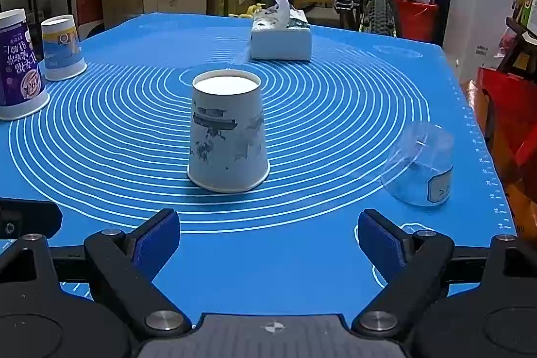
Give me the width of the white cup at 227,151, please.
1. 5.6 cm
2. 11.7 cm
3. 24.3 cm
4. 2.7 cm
1
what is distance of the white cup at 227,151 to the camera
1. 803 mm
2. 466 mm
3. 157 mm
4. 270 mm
4
